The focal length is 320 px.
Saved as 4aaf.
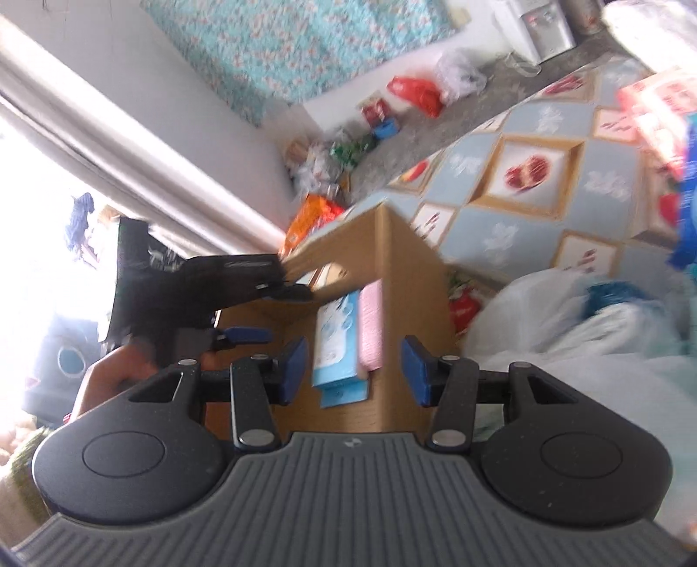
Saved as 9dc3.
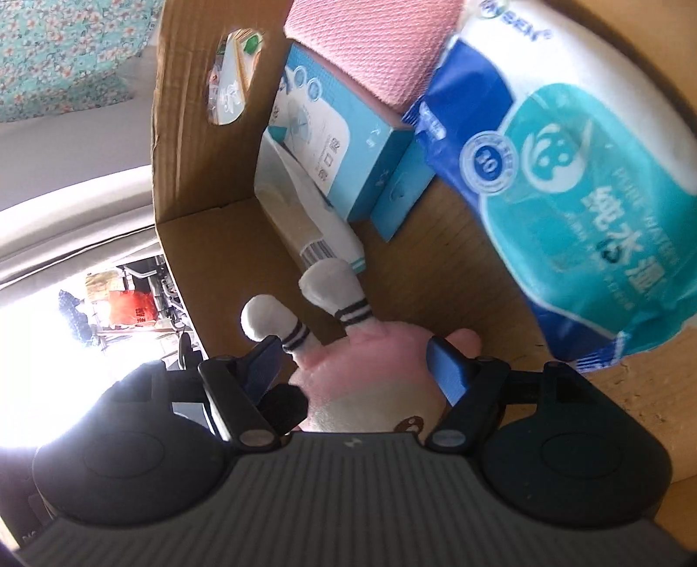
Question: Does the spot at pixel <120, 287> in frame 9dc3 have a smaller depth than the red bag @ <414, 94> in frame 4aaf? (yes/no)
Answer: no

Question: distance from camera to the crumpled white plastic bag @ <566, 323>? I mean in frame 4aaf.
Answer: 170mm

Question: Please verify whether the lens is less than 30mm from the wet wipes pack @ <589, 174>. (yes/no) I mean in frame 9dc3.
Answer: no

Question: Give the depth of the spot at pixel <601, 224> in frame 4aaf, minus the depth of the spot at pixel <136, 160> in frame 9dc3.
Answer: -795mm

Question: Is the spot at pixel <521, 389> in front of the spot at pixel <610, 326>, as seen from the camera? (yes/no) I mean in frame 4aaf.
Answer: yes

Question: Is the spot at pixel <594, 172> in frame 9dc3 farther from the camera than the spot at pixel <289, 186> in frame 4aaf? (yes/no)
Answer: no

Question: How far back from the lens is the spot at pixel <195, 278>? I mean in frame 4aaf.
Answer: 208mm

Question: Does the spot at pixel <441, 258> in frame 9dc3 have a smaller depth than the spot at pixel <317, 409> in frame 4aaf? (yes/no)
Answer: yes

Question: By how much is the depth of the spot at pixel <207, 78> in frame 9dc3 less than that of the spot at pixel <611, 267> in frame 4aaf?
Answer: 72mm

